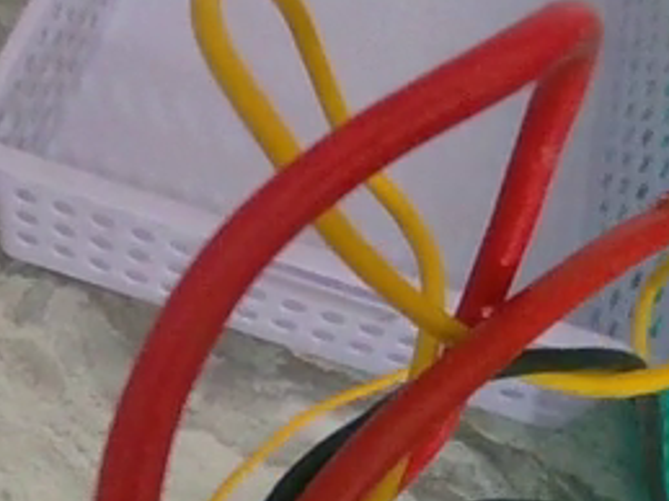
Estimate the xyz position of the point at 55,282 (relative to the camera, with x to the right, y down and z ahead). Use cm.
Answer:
(-11.2, 1.3, 39.7)

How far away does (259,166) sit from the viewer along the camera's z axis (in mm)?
451

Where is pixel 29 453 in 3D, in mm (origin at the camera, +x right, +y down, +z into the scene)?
(-111, 74, 357)

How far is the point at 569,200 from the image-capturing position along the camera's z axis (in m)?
0.479

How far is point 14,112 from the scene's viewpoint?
1.197 ft

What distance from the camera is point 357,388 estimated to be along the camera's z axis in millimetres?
400

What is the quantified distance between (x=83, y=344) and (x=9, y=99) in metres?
0.099

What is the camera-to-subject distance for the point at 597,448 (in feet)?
1.374

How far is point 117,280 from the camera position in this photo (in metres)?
0.385

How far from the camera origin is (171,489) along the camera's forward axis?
363mm

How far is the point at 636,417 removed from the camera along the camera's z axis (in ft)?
1.381

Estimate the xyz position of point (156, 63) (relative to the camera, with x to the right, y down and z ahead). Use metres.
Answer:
(-0.083, -0.087, 0.468)

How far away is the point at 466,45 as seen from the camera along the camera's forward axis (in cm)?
52.1

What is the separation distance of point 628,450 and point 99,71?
27.7 cm
